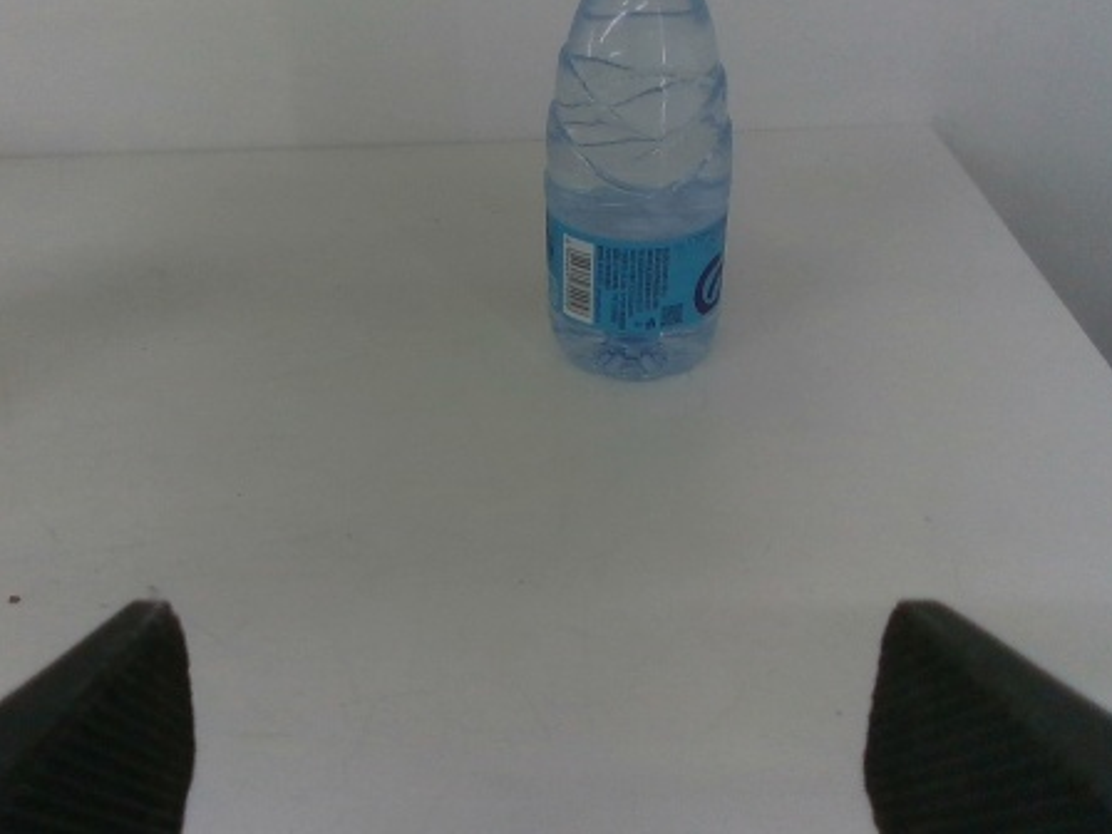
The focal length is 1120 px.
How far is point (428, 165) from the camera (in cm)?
59.6
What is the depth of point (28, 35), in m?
0.60
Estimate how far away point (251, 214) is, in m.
0.55
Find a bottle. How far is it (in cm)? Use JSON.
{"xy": [639, 122], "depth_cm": 36.3}
